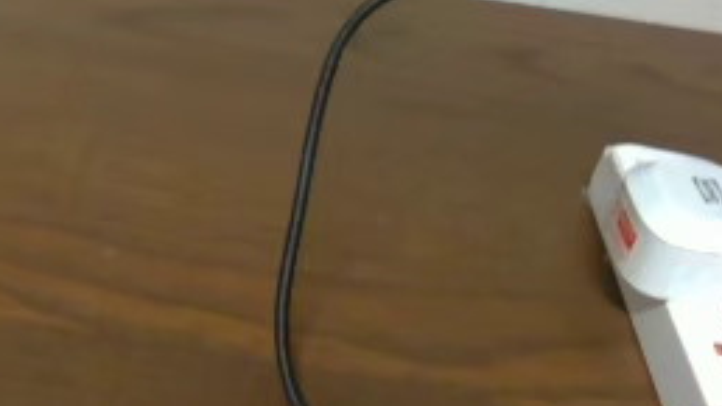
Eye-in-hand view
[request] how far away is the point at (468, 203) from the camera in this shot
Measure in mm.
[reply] 404 mm
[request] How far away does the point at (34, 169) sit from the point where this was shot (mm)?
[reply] 370 mm
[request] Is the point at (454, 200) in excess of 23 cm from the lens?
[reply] yes
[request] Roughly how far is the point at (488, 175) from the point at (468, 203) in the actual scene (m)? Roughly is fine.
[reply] 0.03 m
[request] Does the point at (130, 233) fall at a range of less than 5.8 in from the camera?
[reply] no
